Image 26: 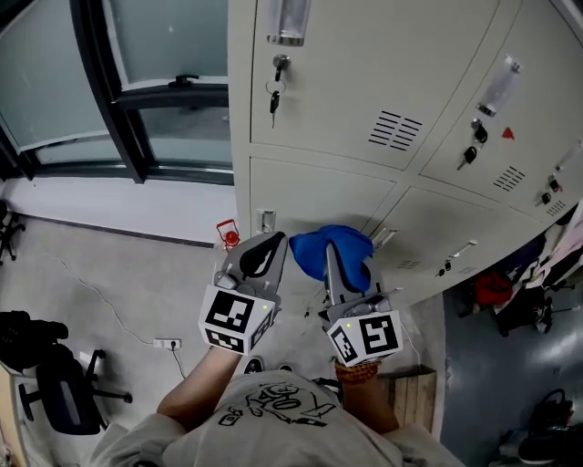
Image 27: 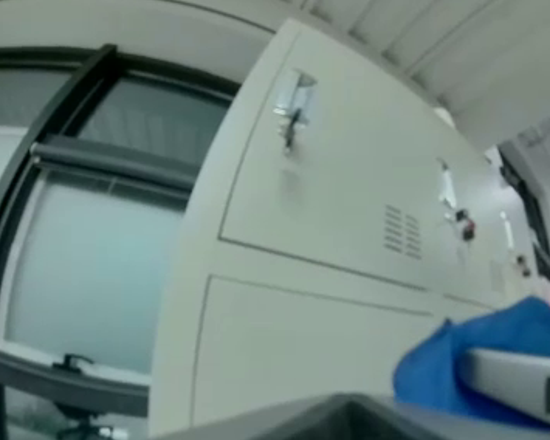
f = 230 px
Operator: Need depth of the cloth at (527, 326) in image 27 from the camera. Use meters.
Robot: I'd say 0.069 m.
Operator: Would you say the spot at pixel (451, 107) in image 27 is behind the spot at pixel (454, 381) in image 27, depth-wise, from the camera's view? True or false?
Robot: true
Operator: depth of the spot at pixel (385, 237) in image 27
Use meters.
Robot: That's 0.256 m.
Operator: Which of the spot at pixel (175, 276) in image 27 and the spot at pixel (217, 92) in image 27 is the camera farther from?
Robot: I'd go with the spot at pixel (217, 92) in image 27.
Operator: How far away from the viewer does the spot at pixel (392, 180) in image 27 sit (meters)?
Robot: Around 0.304 m.
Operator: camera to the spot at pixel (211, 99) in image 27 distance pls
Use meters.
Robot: 1.383 m from the camera.
